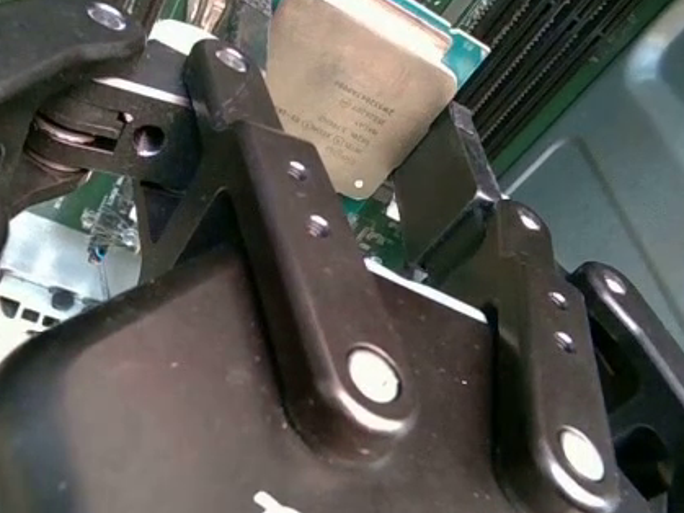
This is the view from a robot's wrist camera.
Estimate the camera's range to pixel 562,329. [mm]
Roughly 105 mm.

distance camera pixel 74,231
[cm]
Roughly 22.4 cm.

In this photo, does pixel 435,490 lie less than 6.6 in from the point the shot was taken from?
Yes.

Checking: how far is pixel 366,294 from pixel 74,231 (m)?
Roughly 0.174 m.

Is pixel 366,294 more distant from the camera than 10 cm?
No.

